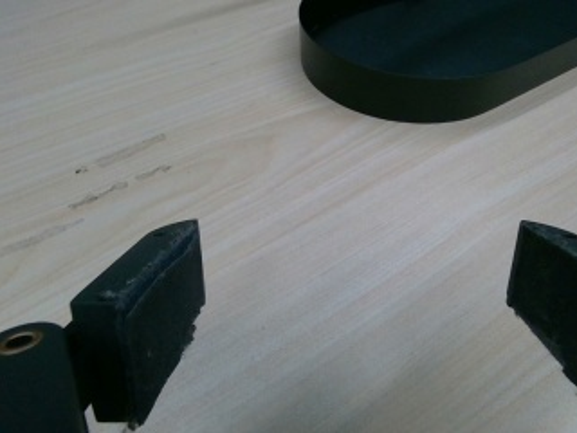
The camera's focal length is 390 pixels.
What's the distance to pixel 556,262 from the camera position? 3.0 inches
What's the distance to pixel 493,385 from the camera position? 5.4 inches
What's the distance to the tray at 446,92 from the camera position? 8.4 inches
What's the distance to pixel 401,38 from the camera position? 11.3 inches
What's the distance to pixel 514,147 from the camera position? 8.4 inches
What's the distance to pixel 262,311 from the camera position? 6.5 inches
